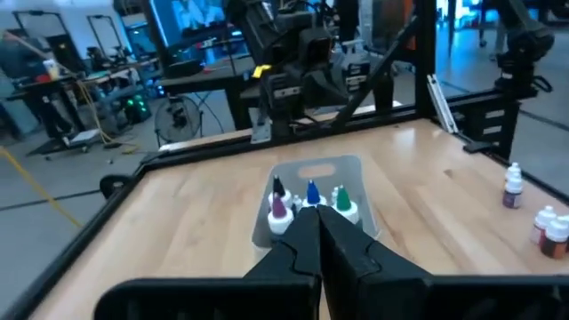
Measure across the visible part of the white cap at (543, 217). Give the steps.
Real size ≈ 2.6 cm
Edges: (536, 225), (552, 209)
Size in pixels = √((552 − 536)² + (225 − 209)²) = 23 px
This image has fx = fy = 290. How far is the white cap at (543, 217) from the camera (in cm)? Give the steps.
Depth = focal length × real size ÷ size in pixels = 290 × 2.6 ÷ 23 = 32.8 cm
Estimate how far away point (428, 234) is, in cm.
38.0
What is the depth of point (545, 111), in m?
2.308
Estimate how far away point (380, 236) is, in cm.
39.4
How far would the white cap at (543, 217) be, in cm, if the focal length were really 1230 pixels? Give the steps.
Depth = focal length × real size ÷ size in pixels = 1230 × 2.6 ÷ 23 = 139.0 cm
